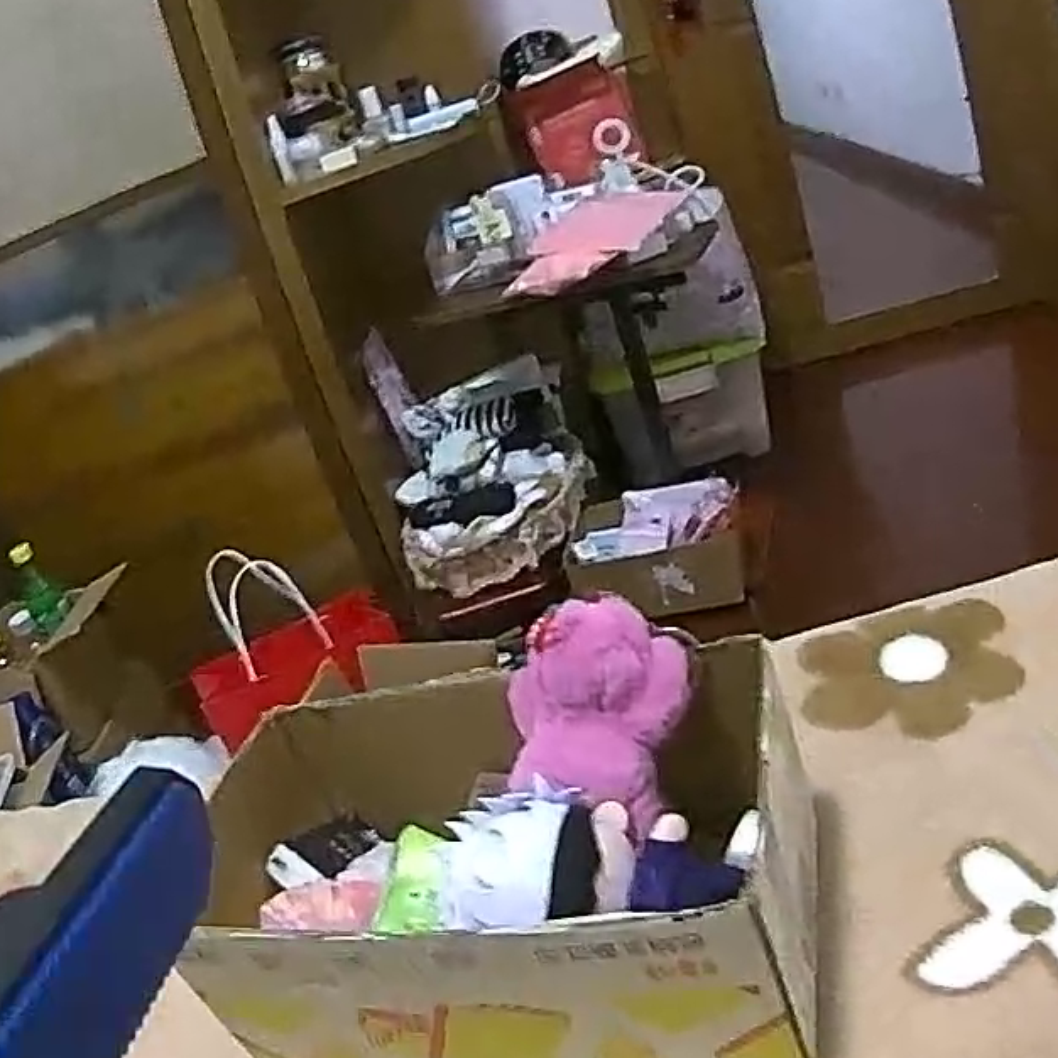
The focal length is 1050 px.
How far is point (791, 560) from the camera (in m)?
1.55
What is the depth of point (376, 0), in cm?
146.7
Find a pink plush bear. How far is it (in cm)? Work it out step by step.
Position in the image: (604, 685)
Endpoints: (566, 790), (643, 616)
Size in pixels = sqrt((643 - 566)^2 + (790 - 616)^2) = 190 px
Real size ≈ 7.4 cm
Depth = focal length * real size / size in pixels = 1050 * 7.4 / 190 = 40.9 cm
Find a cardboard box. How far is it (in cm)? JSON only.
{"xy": [707, 998], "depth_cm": 31.5}
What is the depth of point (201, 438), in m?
1.53
